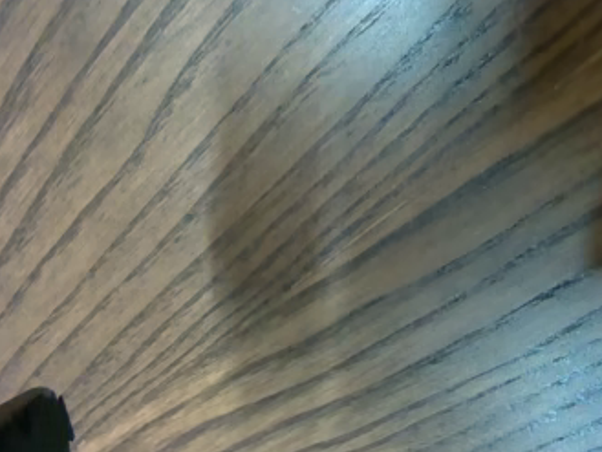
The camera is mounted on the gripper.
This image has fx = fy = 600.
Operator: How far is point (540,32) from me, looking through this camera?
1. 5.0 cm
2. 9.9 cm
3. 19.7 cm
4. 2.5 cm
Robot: 2
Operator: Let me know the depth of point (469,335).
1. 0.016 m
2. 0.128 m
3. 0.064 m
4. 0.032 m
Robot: 2
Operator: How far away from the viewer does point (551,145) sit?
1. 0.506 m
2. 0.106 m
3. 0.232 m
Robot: 2
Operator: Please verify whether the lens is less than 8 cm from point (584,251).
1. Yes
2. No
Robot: 2
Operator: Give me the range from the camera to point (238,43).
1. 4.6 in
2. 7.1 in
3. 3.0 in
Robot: 1
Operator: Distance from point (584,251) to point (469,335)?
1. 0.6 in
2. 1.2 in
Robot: 2
